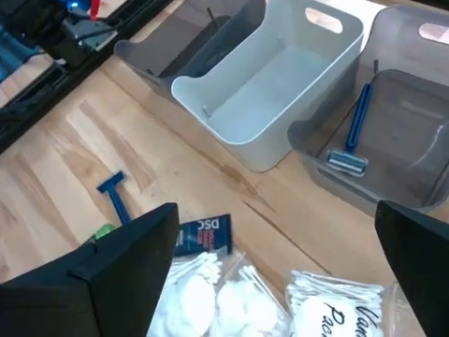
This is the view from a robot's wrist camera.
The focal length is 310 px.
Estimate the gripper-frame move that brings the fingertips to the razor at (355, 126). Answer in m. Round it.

Measured from the fingertips in the gripper's own frame, the razor at (355, 126) lies 0.10m to the right, 0.02m down and 0.24m forward.

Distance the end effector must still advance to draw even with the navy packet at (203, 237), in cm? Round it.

19cm along the approach axis.

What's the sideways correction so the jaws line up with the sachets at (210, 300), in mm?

That's 52mm to the left.

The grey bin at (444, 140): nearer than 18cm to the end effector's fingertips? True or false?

false

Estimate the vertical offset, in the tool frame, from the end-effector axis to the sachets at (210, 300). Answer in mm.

The up/down offset of the sachets at (210, 300) from the tool axis, in the gripper's frame, is 161mm down.

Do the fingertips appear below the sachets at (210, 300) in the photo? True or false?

False.

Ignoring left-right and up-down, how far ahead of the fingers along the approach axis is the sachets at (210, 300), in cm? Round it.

13cm in the pointing direction.

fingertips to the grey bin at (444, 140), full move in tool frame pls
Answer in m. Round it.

It's 0.19m to the right, 0.03m down and 0.21m forward in the gripper's frame.

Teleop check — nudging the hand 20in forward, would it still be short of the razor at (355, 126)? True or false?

false

